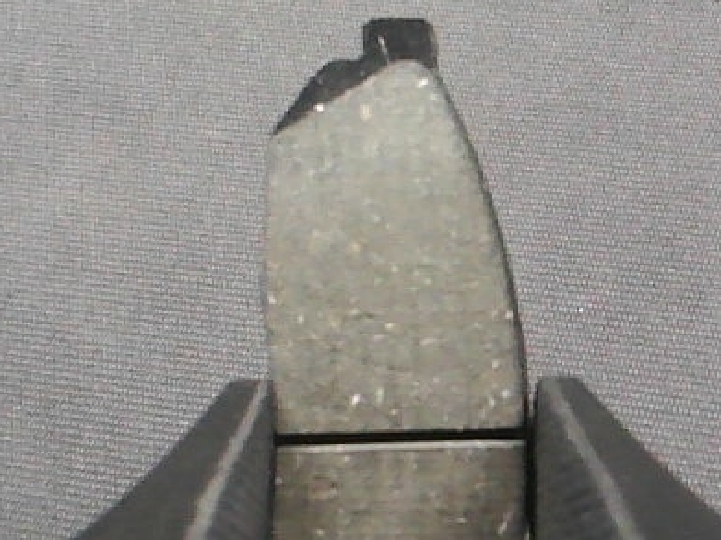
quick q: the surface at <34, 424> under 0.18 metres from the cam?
nope
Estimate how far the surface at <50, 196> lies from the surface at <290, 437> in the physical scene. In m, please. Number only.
0.235
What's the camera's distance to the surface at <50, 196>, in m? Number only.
0.323
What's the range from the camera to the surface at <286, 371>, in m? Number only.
0.113
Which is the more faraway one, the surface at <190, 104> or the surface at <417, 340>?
surface at <190, 104>
